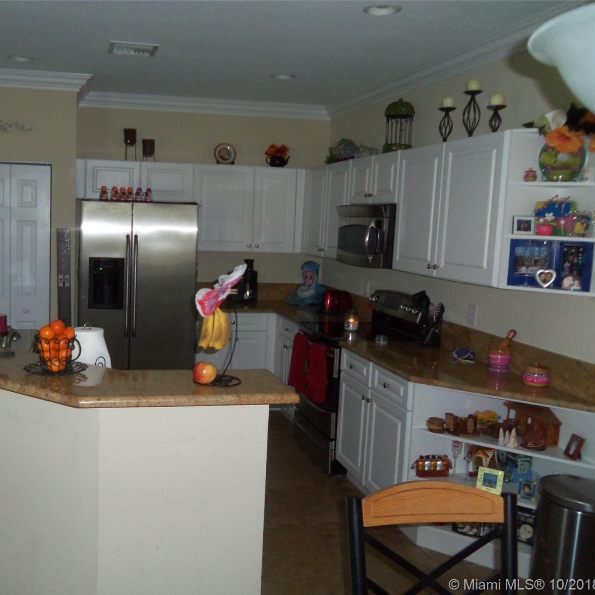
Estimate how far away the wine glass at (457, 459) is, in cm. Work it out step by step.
Opposite edges: (456, 440), (458, 474)
Real size ≈ 18.0 cm
Apparent size = √((458 - 456)² + (474 - 440)²) = 34 px
Focal length ≈ 640 px
Distance = focal length · real size / apparent size = 640 · 18.0 / 34 = 338.8 cm
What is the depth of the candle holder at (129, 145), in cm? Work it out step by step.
Opposite edges: (127, 128), (128, 160)
Real size ≈ 27.9 cm
Apparent size = √((128 - 127)² + (160 - 128)²) = 32 px
Distance = focal length · real size / apparent size = 640 · 27.9 / 32 = 558.0 cm
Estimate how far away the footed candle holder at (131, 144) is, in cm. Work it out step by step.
Opposite edges: (127, 128), (127, 160)
Real size ≈ 28.0 cm
Apparent size = 160 - 128 = 32 px
Distance = focal length · real size / apparent size = 640 · 28.0 / 32 = 560.0 cm
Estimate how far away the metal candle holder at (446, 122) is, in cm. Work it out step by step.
Opposite edges: (450, 97), (443, 142)
Real size ≈ 26.7 cm
Apparent size = √((450 - 443)² + (142 - 97)²) = 46 px
Distance = focal length · real size / apparent size = 640 · 26.7 / 46 = 371.5 cm
